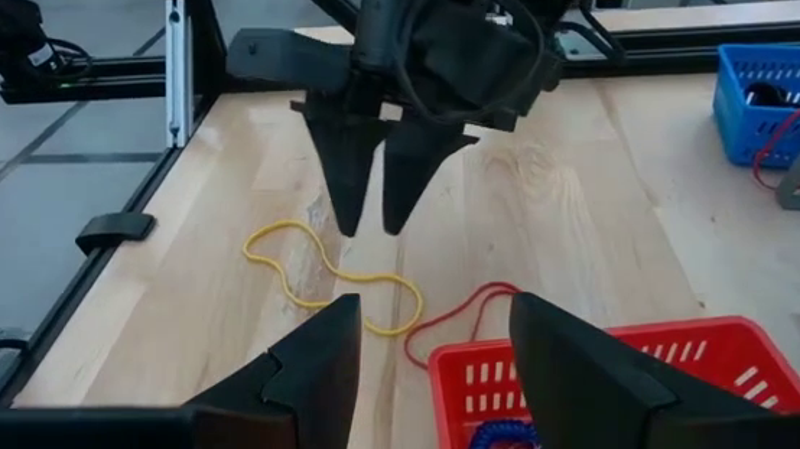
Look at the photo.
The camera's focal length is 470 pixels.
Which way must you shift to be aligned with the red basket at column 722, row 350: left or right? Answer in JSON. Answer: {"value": "right"}
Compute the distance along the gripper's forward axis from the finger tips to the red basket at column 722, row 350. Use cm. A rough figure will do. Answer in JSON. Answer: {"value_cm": 9}
